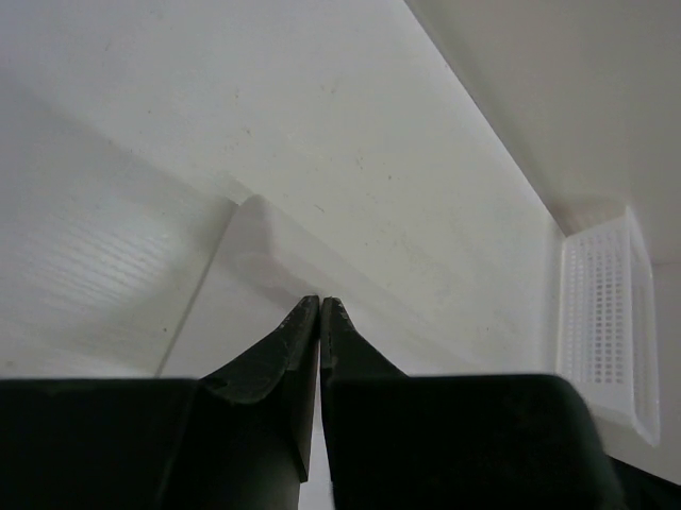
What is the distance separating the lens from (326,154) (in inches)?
12.69

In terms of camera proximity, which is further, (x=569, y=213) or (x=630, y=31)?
(x=569, y=213)

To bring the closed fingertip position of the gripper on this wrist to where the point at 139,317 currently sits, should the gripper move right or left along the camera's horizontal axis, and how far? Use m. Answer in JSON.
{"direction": "left", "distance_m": 0.095}

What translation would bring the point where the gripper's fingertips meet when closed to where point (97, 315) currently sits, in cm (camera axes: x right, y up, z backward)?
(-11.0, -1.0, -5.1)

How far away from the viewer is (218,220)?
252 mm

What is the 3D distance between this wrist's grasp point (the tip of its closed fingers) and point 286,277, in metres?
0.138

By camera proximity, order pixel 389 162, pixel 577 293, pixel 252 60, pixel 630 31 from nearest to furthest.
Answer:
pixel 252 60 → pixel 389 162 → pixel 630 31 → pixel 577 293

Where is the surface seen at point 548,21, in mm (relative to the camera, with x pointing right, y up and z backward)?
(235, 261, -447)

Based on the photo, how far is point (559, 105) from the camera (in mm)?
540

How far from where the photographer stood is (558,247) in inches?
28.01

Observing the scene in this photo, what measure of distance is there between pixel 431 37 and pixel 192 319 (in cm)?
41.0

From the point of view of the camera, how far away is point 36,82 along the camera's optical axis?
191mm

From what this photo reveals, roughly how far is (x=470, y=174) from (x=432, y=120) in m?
0.093

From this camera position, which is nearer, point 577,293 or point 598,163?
point 598,163

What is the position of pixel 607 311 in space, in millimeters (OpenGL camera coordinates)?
(415, -77, -621)

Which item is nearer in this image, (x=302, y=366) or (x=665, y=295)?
(x=302, y=366)

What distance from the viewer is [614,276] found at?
634 millimetres

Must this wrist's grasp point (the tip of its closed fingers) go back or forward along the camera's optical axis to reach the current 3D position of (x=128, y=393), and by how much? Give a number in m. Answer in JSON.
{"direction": "back", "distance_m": 0.116}

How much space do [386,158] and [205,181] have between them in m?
0.187

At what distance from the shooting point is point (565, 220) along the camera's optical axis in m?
0.731

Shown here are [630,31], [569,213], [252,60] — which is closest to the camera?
[252,60]

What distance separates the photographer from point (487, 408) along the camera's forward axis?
0.104ft

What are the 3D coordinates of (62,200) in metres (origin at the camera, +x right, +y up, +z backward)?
(-0.128, 0.029, -0.194)

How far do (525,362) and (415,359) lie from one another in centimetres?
26.7

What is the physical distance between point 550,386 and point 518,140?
0.656m

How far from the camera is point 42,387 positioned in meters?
0.034
